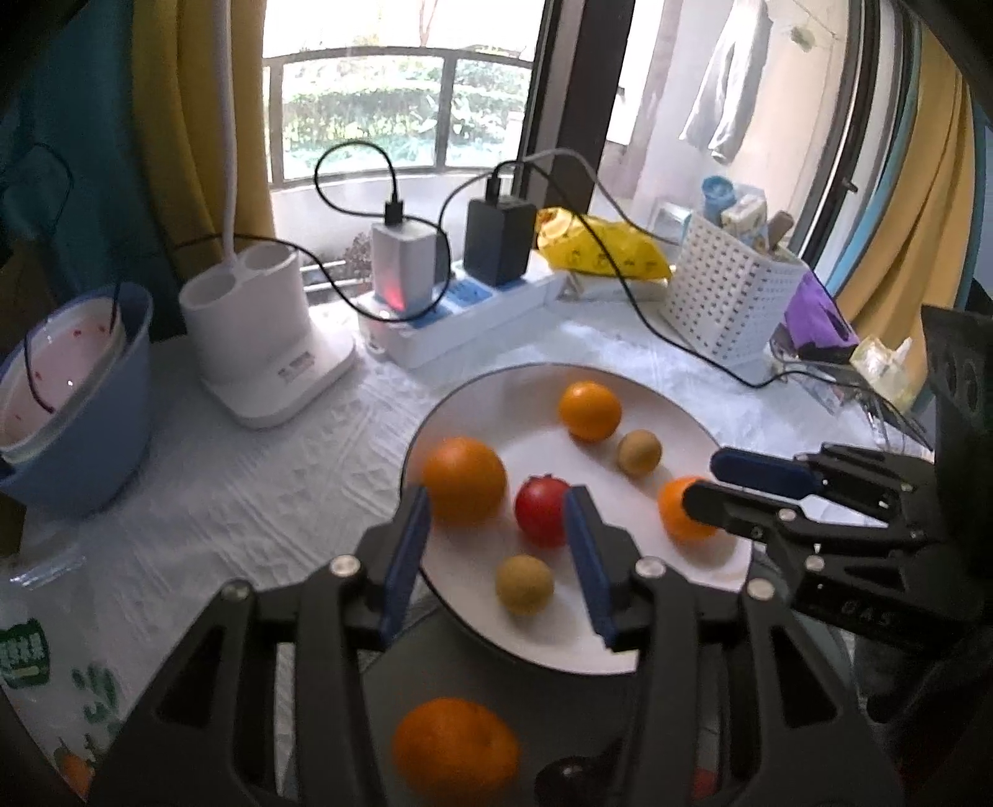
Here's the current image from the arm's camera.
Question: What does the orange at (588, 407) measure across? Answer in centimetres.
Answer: 3.7 centimetres

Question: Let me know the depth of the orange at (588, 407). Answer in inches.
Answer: 8.2 inches

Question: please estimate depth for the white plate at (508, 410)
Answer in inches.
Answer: 8.5 inches

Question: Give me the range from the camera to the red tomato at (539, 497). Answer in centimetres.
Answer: 15.7 centimetres

